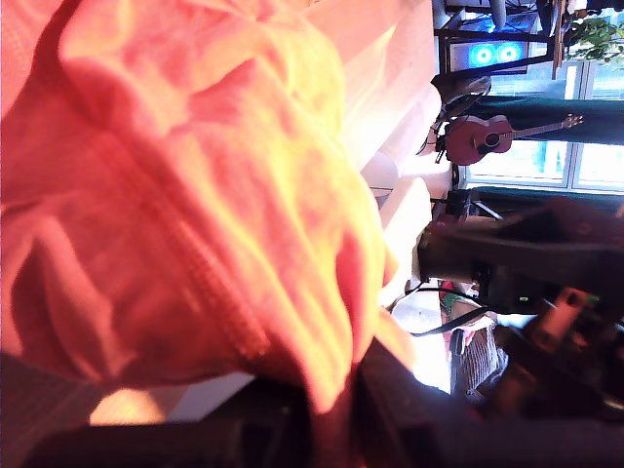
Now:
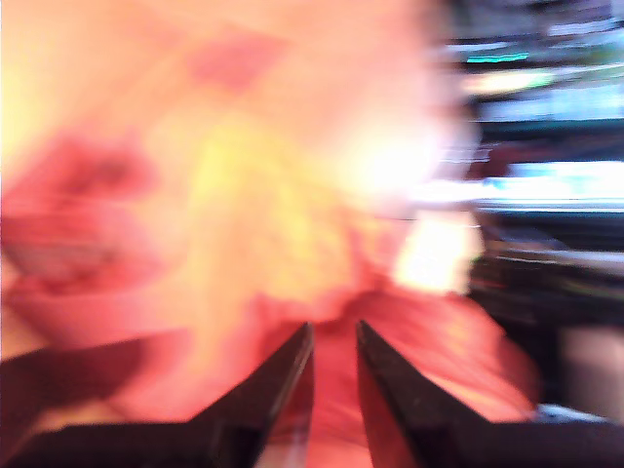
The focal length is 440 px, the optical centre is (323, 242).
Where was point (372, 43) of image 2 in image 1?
out of view
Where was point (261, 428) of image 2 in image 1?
on the gripper
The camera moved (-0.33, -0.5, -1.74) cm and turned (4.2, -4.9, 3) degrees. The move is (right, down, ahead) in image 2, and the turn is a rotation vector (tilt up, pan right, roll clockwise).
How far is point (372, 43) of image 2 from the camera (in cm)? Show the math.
Match in image 1: out of view, so can't triangulate
Estimated depth ≈ 35.7 cm
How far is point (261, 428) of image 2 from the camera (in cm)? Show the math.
Match in image 1: it moves with the camera, so can't triangulate
Estimated depth ≈ 7.5 cm
